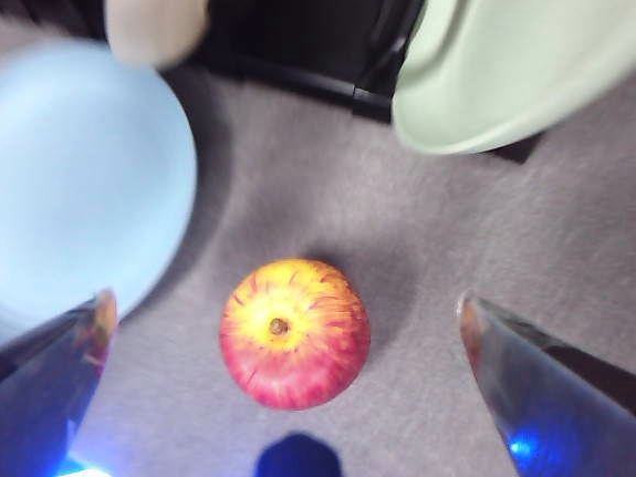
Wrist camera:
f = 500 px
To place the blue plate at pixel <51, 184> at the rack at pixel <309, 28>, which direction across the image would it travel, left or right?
Right
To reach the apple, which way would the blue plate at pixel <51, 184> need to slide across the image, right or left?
Right
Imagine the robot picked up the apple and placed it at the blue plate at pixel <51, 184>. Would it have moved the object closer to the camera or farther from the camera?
Farther
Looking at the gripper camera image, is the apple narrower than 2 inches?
No
